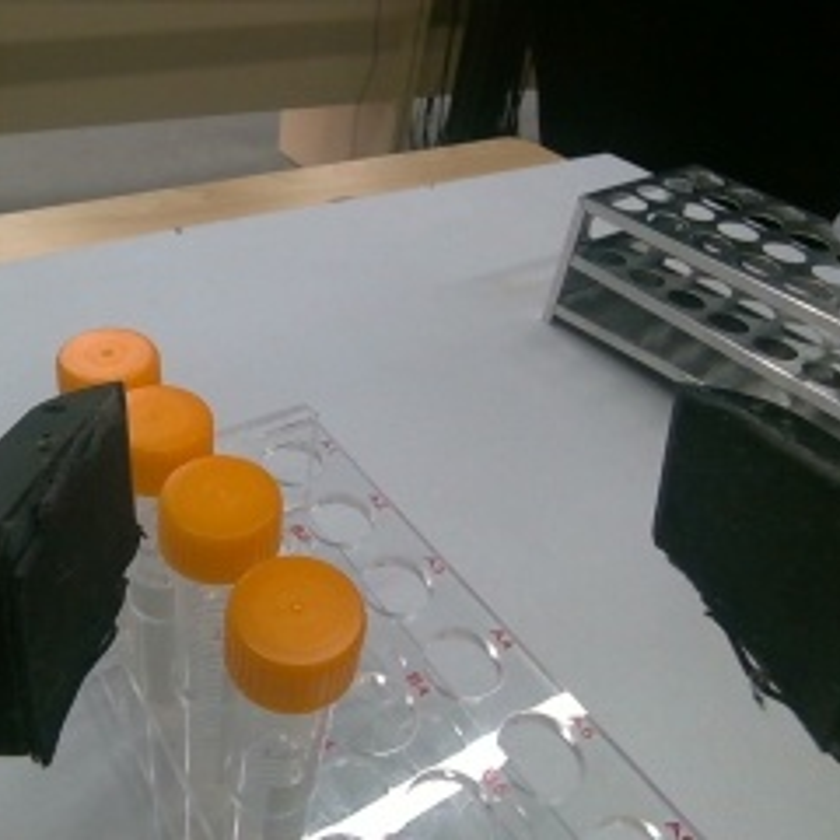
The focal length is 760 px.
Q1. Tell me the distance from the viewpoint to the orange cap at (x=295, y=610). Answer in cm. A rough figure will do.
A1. 11 cm.

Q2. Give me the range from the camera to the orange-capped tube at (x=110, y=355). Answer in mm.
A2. 154 mm.

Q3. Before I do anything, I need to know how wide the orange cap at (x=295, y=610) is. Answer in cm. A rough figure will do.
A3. 2 cm.

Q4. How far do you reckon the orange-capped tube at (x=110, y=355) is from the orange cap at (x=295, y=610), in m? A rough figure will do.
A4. 0.07 m.

